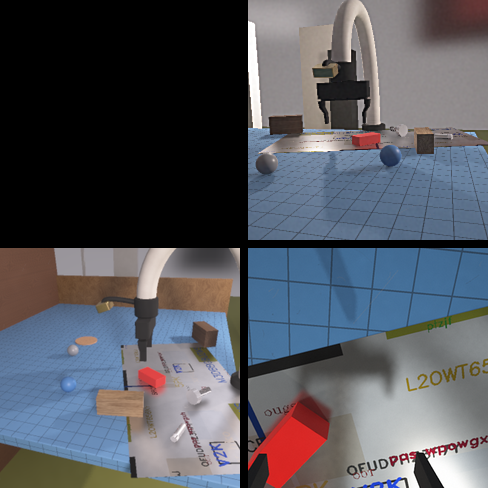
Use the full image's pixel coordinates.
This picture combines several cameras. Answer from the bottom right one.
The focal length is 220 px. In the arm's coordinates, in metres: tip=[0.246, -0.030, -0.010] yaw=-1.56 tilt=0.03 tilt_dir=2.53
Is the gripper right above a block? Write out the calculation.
Block: at (292, 443)
Going straight down, the gripper lands at: (344, 416)
Offset right in the picture ≈ -0.045 m
Offset up in the picture ≈ -0.012 m
Picture right, in the arm's axes = (cos(yaw), sin(yaw)) = (cos(-1.56), sin(-1.56)) = (0.011, -1.000)
Picture up, in the arm's axes = (-sin(yaw), cos(yaw)) = (1.000, 0.011)
Move = offset right * picture right + offset up * picture up = -0.045 * (0.011, -1.000) + (-0.012) * (1.000, 0.011) = (-0.012, 0.045) m
New position = tip + move = (0.246, -0.030) + (-0.012, 0.045) = (0.234, 0.015) m
Distance to move = sqrt((-0.012)^2 + 0.045^2) = 0.047 m
Lined up (within 0.02 m)? 0.047 >= 0.02, so no
